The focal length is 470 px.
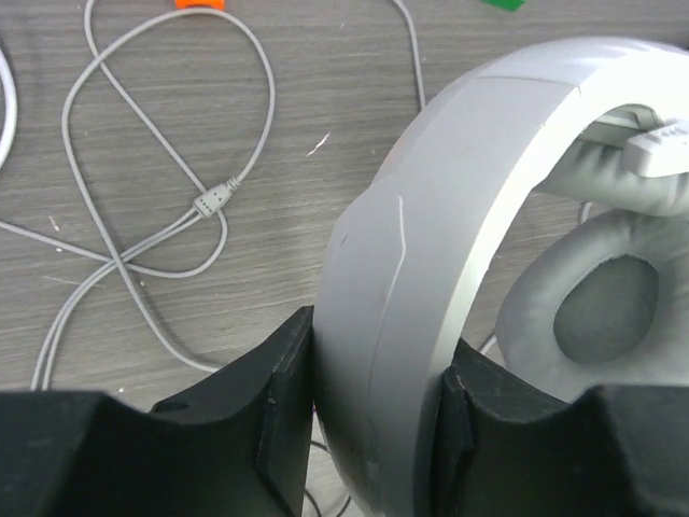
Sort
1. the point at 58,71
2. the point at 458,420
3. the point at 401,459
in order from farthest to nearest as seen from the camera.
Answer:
the point at 58,71
the point at 401,459
the point at 458,420

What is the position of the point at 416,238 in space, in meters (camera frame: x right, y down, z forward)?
(0.015, -0.004, 0.097)

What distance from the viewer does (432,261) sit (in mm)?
94

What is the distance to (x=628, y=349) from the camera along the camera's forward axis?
185 mm

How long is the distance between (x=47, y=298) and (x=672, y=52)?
35.3 centimetres

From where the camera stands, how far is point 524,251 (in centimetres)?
38.6

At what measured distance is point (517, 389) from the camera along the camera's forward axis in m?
0.080

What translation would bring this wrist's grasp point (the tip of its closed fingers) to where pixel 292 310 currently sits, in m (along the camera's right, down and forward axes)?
(-0.045, 0.020, 0.198)

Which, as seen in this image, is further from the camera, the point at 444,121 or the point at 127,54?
the point at 127,54

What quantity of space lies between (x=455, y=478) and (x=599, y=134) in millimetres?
99

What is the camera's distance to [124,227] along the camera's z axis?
1.071 feet

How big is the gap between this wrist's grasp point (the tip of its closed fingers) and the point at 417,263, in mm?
57

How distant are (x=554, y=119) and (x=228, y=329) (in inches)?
11.25

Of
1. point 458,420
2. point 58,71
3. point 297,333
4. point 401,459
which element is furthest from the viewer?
point 58,71

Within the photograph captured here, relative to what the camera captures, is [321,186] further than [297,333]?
Yes

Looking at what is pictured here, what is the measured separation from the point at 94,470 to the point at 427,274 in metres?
0.068

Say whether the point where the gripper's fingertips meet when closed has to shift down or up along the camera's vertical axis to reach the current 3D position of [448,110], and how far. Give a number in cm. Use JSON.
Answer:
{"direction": "up", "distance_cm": 5.5}

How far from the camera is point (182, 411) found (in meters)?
0.069

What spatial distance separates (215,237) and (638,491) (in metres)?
0.329

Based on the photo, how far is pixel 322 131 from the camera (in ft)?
1.164

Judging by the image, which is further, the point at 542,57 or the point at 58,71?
the point at 58,71

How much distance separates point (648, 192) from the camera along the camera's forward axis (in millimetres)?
126

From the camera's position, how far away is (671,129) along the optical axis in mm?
113

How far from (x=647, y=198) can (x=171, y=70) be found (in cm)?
31.5

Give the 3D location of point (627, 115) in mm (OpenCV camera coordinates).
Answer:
(73, -37, 115)

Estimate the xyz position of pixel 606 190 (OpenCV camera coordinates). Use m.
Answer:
(0.077, -0.020, 0.130)

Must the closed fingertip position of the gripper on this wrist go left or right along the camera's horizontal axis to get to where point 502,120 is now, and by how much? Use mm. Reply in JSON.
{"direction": "right", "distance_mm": 27}
